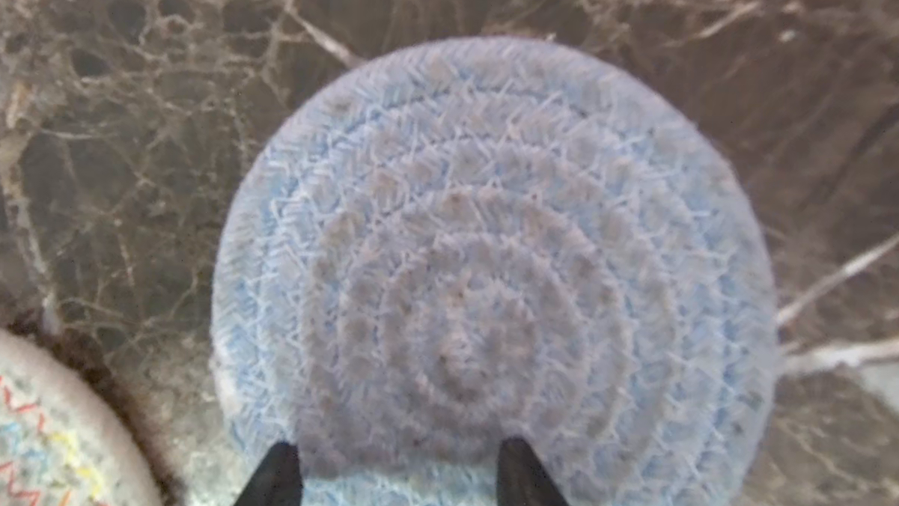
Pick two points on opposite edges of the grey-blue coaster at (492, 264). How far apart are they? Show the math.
True size: about 10.5 cm
Opposite edges: (222, 406), (763, 248)
Size in the image = sqrt((763 - 222)^2 + (406 - 248)^2) = 564 px
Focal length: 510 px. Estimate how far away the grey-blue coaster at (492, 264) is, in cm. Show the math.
Distance = focal length * true size / size in the image = 510 * 10.5 / 564 = 9.5 cm
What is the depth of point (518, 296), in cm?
9.2
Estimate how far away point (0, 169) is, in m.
0.106
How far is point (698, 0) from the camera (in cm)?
8.9
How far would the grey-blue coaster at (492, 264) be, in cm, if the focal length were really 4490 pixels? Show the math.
Distance = focal length * true size / size in the image = 4490 * 10.5 / 564 = 83.6 cm
